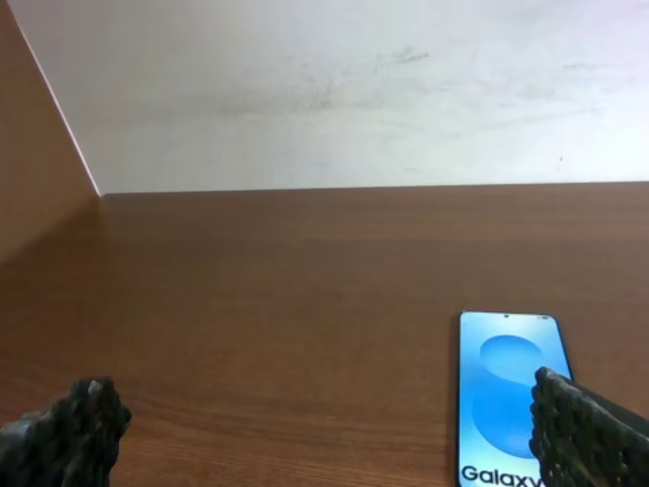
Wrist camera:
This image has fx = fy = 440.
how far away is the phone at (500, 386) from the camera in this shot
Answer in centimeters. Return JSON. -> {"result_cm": 29.0}
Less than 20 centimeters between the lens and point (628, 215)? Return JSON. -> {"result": false}
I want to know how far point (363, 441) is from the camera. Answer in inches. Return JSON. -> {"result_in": 10.8}
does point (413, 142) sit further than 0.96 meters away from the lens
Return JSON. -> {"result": false}
